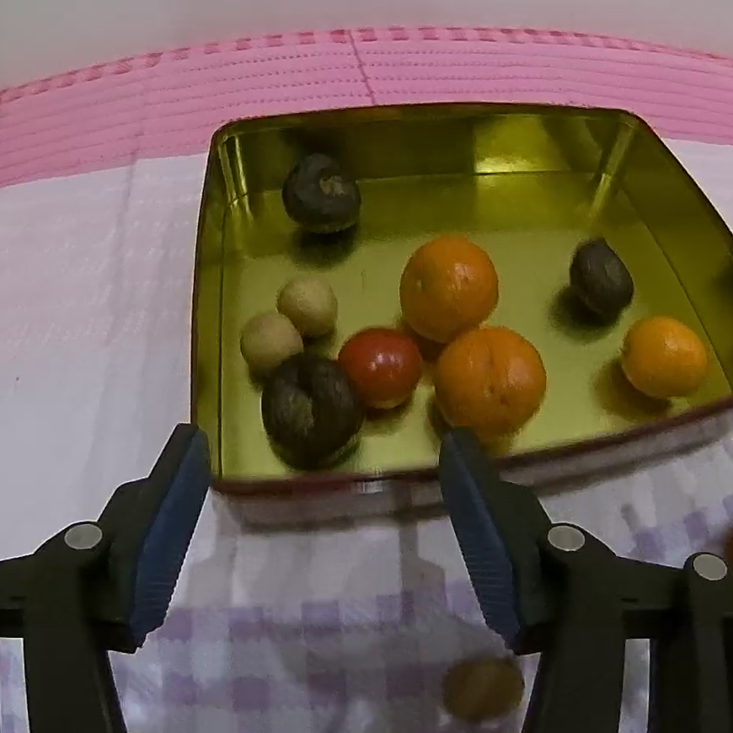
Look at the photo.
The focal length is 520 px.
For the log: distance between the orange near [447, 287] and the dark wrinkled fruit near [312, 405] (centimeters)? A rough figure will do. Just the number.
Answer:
7
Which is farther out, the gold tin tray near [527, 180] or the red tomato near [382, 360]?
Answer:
gold tin tray
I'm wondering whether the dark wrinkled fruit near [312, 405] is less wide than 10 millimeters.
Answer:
no
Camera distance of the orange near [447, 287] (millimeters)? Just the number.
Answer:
190
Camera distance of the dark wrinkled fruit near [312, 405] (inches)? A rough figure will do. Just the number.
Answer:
7
